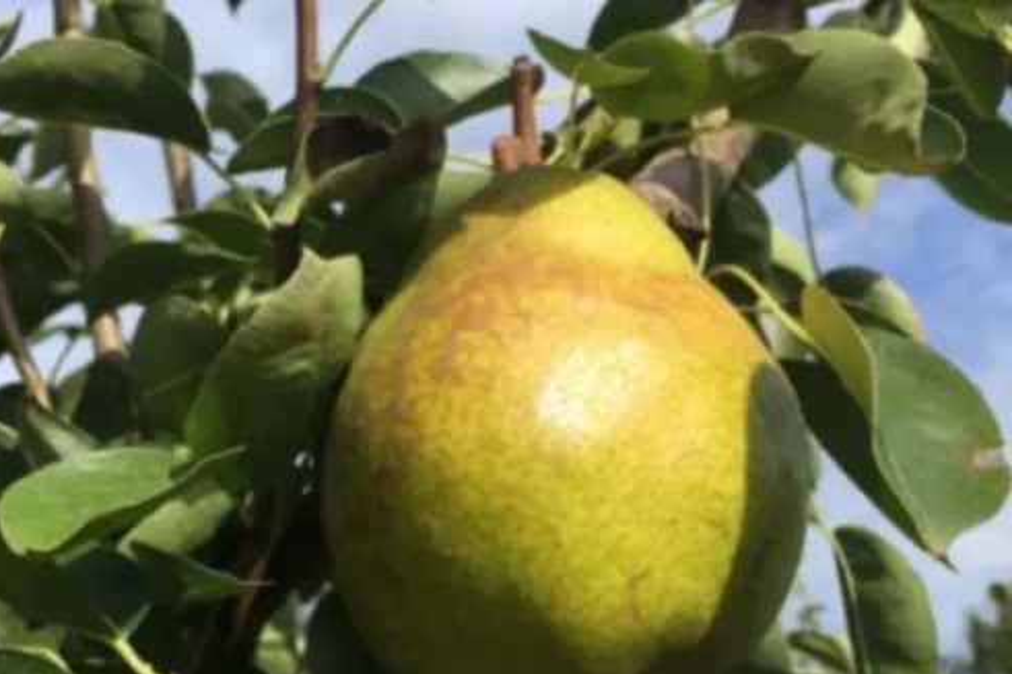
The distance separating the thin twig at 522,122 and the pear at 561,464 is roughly 10 cm.
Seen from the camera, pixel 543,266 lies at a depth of 57 cm.
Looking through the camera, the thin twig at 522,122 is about 63 cm away.
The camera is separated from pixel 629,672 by 56 cm.
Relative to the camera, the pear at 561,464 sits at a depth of 55 cm.
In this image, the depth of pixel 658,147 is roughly 63 cm.
